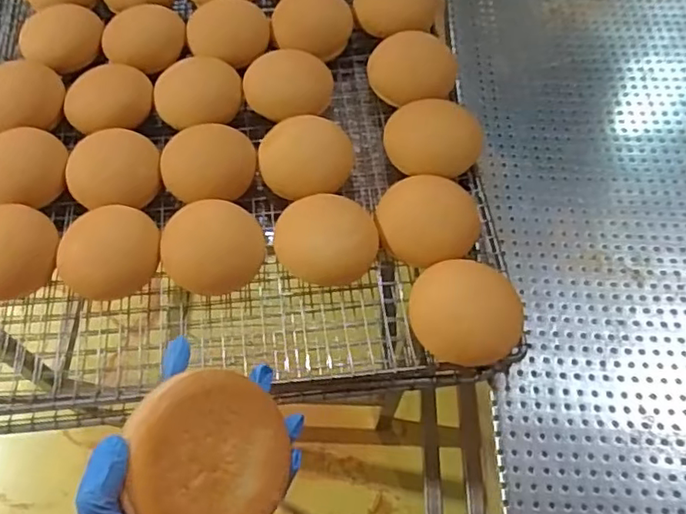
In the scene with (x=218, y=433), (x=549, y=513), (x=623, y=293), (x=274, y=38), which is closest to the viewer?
(x=218, y=433)

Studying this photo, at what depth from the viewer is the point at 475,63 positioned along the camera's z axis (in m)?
0.773

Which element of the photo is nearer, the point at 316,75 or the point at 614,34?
the point at 316,75

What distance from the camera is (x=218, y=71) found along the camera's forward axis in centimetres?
67.1

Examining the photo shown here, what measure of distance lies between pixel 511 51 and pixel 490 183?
0.213m

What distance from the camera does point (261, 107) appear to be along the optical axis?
68.1 centimetres

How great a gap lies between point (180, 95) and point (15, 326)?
0.301 meters

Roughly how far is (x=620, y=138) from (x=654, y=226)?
0.389 ft

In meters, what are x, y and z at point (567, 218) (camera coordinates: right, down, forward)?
(0.234, -0.041, 0.667)

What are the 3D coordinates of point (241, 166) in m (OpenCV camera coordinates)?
(-0.106, -0.094, 0.625)

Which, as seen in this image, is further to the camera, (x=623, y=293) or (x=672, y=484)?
(x=623, y=293)

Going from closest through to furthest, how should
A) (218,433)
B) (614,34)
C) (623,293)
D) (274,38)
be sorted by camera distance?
(218,433) < (623,293) < (274,38) < (614,34)

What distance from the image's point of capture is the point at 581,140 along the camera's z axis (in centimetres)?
72.1

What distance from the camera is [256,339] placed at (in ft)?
1.877

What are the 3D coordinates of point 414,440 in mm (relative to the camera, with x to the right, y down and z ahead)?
(156, 412, 1385)

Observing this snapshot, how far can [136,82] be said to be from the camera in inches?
26.06

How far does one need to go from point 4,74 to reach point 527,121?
1.984 feet

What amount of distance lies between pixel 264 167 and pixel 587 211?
347 millimetres

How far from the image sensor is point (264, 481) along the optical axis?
1.116ft

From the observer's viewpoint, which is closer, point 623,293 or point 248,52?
point 623,293

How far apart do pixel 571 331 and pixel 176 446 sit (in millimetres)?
419

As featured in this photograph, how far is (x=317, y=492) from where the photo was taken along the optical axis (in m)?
1.330

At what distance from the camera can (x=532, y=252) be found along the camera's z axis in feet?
2.119
